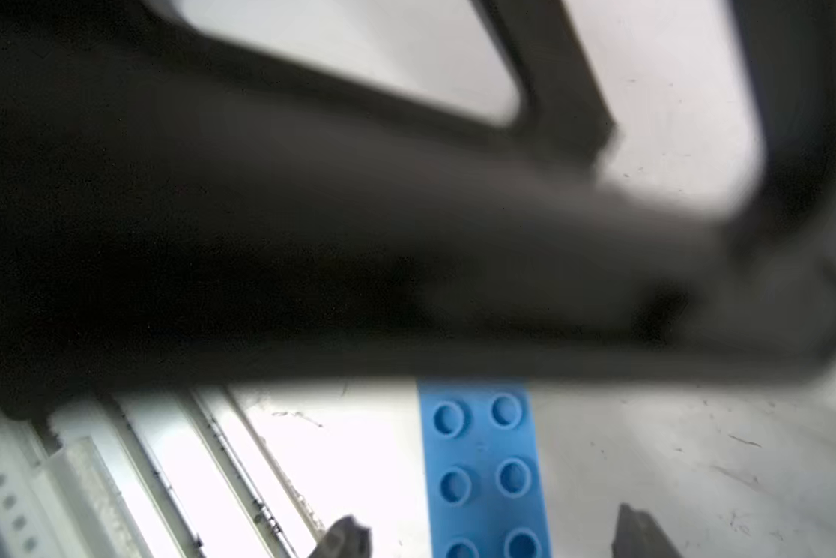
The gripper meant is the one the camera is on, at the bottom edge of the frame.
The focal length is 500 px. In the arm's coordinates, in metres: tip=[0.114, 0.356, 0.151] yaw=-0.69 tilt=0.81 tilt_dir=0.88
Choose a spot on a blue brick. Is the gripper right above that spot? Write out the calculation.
Blue brick: at (478, 429)
Where the gripper would land: (494, 513)
Gap right in the image ≈ -0.005 m
Gap up in the image ≈ 0.020 m
Image right, in the arm's axes = (cos(yaw), sin(yaw)) = (cos(-0.69), sin(-0.69)) = (0.771, -0.637)
Image up, in the arm's axes = (-sin(yaw), cos(yaw)) = (0.637, 0.771)
Move = gap right * image right + gap up * image up = -0.005 * (0.771, -0.637) + 0.020 * (0.637, 0.771) = (0.009, 0.019) m
New position = tip + move = (0.114, 0.356) + (0.009, 0.019) = (0.123, 0.375) m
Distance to move = sqrt(0.009^2 + 0.019^2) = 0.021 m
Lined up (within 0.02 m)? 0.021 >= 0.02, so no
